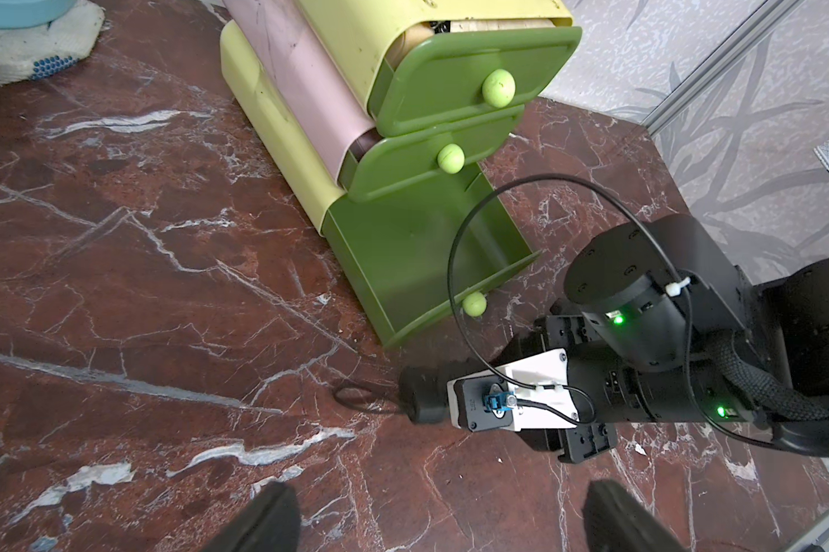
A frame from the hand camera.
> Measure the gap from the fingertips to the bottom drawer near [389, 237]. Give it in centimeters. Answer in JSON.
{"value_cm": 32}
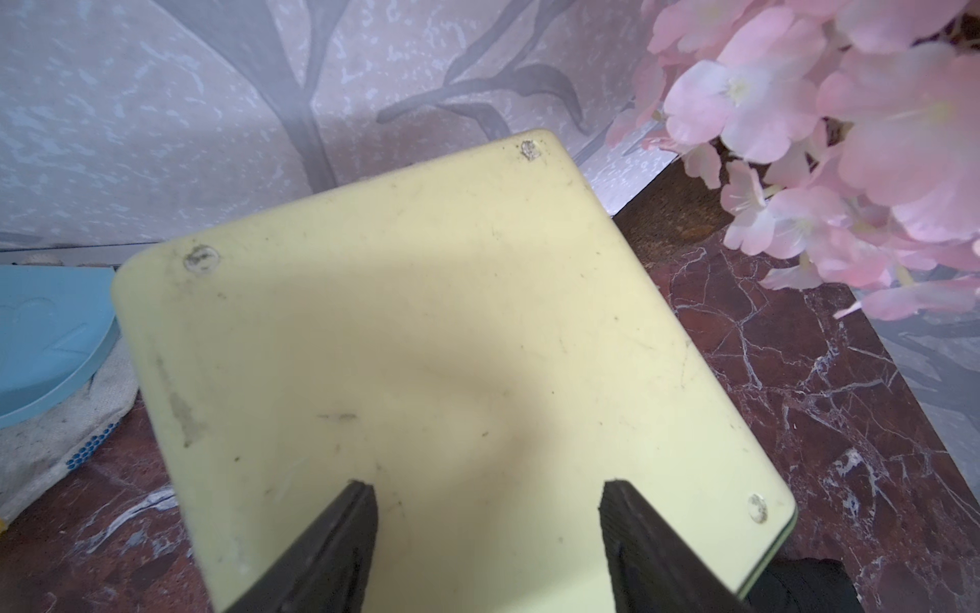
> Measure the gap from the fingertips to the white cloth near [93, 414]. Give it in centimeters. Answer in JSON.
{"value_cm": 35}
